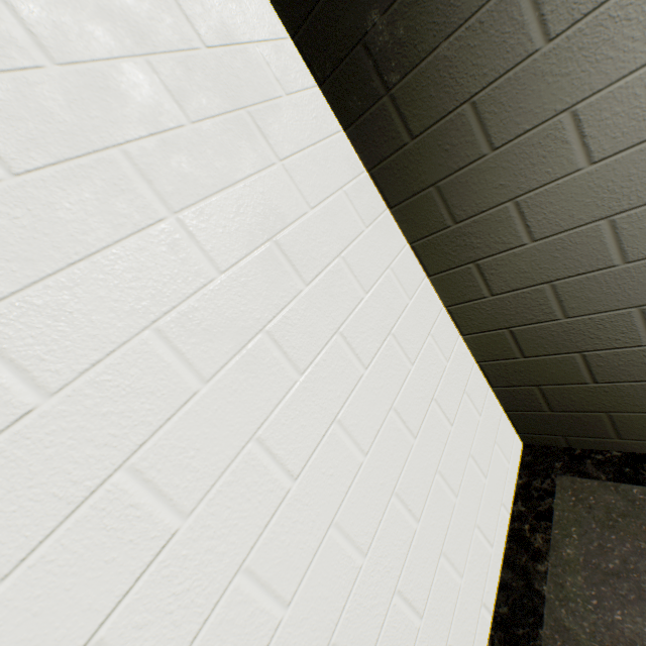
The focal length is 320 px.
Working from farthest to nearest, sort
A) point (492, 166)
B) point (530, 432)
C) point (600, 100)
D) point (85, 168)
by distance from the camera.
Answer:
point (530, 432)
point (492, 166)
point (600, 100)
point (85, 168)

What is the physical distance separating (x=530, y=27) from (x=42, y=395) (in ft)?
4.38

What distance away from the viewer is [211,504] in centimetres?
67

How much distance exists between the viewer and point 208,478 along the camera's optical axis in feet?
2.20

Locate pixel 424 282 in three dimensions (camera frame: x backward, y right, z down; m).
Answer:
(-1.38, 0.43, -0.18)

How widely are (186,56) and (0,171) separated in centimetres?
55

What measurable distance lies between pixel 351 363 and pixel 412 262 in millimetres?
585

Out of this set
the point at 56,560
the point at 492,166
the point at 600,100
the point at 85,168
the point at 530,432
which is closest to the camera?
the point at 56,560

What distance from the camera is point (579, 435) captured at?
1490 millimetres

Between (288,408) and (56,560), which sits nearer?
(56,560)

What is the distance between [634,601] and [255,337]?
1.50 meters

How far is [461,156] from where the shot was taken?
41.8 inches

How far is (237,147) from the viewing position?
2.89ft

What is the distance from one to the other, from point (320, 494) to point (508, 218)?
106 centimetres

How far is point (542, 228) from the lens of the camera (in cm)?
106

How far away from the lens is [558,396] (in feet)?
4.66

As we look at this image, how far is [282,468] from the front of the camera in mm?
785

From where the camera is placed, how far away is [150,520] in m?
0.59

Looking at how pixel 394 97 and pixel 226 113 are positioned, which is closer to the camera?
pixel 226 113

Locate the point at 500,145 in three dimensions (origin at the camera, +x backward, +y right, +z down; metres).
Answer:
(-0.99, 0.54, -0.54)

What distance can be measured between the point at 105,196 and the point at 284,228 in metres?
0.43

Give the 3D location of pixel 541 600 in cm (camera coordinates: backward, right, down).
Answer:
(-119, 81, 102)

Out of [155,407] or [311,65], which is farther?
[311,65]
